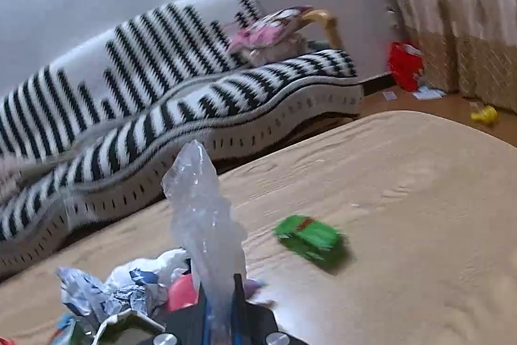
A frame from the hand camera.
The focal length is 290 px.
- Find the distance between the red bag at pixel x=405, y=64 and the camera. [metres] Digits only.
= 1.489
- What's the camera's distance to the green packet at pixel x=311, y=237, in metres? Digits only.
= 0.252
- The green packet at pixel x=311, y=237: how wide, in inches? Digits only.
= 1.5
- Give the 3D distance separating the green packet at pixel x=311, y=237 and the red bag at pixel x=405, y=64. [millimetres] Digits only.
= 2028
